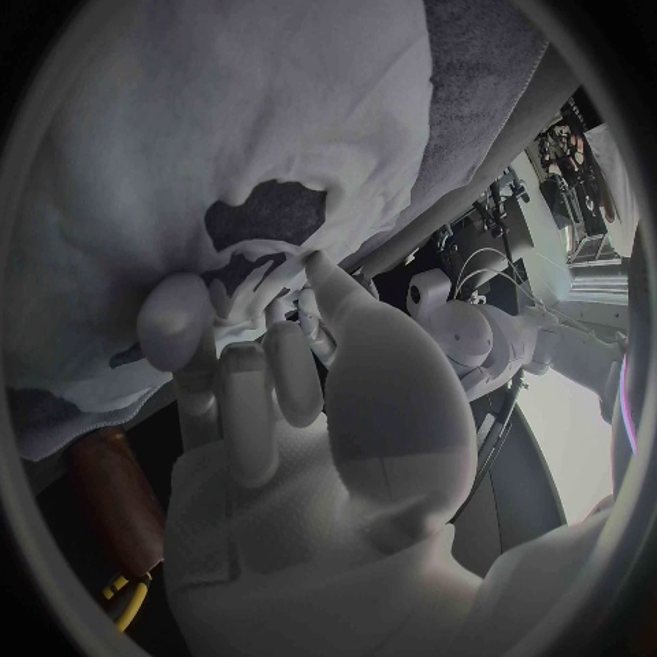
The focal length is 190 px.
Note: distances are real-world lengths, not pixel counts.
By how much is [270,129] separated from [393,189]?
91 millimetres

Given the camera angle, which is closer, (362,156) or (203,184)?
(203,184)

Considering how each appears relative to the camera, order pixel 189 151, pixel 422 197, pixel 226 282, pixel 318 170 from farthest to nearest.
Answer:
pixel 422 197
pixel 226 282
pixel 318 170
pixel 189 151

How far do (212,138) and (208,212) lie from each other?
1.9 centimetres

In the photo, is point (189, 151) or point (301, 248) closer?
point (189, 151)

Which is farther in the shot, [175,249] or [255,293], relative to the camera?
[255,293]

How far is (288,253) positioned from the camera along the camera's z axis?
96 millimetres

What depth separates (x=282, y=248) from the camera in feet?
0.283

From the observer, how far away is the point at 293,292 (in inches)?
7.07

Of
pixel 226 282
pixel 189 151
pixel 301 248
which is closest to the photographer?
pixel 189 151

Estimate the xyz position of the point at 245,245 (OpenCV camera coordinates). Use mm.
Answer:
(-30, -26, 66)

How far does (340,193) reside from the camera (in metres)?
0.070

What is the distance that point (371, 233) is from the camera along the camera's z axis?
0.486 ft

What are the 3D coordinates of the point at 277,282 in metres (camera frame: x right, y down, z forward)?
(-0.031, -0.024, 0.119)

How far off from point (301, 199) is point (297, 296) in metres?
0.135

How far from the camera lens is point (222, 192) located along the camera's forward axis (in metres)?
0.039

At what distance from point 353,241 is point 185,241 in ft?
0.393

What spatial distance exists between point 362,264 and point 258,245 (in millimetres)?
256

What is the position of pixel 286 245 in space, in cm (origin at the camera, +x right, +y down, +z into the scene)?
(-1.8, -3.2, 8.7)

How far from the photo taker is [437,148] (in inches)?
2.92

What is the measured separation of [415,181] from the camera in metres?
0.102

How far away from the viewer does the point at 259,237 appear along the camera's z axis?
0.068m
